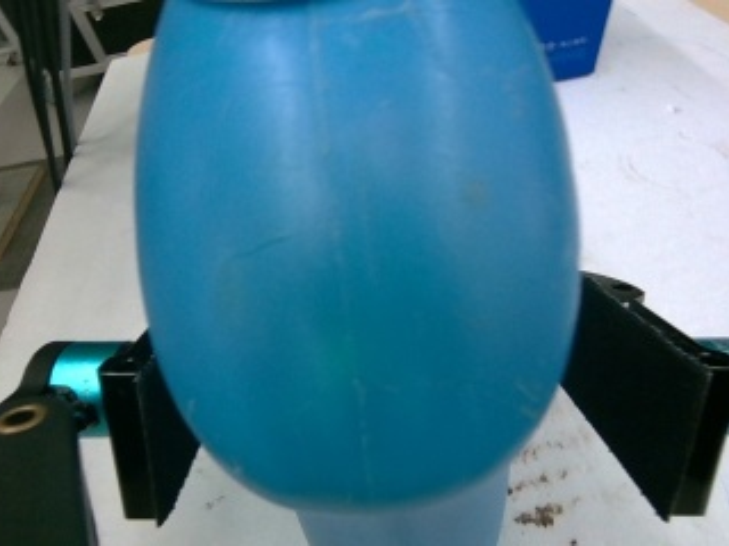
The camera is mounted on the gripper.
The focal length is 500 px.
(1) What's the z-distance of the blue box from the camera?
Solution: 327 millimetres from the camera.
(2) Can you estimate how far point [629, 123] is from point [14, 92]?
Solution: 2419 millimetres
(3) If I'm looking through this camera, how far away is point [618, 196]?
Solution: The depth is 269 millimetres.
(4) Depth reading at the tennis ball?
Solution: I don't see any tennis ball in this image.
